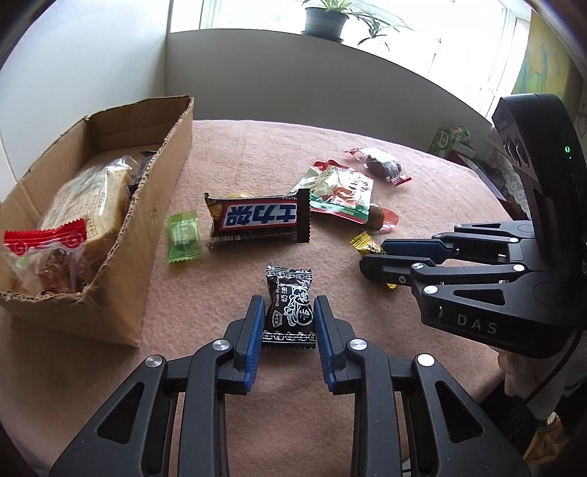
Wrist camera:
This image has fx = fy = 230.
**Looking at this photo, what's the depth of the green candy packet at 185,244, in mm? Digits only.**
142

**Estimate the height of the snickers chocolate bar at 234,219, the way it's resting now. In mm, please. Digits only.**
30

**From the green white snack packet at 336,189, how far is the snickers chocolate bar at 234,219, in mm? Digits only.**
102

